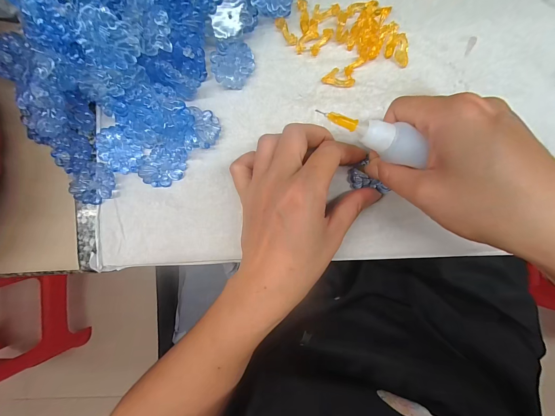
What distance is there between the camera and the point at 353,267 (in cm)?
31.1

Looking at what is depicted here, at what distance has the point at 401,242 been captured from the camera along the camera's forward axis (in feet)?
0.641

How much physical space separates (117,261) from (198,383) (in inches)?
4.33

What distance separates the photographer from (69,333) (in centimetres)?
91.3

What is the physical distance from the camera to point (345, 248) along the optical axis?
0.196 metres

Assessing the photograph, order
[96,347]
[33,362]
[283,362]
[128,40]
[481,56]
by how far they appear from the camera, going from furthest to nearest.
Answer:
[96,347] → [33,362] → [283,362] → [481,56] → [128,40]

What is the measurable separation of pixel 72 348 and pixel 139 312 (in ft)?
0.827

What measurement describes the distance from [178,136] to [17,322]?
1431 mm

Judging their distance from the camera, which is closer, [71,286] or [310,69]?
[310,69]

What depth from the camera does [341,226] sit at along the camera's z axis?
6.73 inches

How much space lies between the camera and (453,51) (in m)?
0.190

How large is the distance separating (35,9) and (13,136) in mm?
108

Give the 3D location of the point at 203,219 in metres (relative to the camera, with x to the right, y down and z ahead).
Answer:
(-0.059, 0.009, 0.205)

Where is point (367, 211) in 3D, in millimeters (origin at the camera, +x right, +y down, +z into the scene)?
(69, 3, 196)

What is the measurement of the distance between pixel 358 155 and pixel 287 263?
8.8 cm

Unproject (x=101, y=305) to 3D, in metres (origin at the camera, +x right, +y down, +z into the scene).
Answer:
(-0.688, 0.382, 1.011)

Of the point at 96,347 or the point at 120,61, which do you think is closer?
the point at 120,61

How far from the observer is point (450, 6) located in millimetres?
190

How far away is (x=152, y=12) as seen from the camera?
0.158 metres

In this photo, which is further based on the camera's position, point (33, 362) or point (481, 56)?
point (33, 362)

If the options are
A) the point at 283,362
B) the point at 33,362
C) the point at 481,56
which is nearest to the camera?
the point at 481,56

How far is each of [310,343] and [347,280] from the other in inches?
3.24

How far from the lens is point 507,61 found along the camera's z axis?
18.8 centimetres
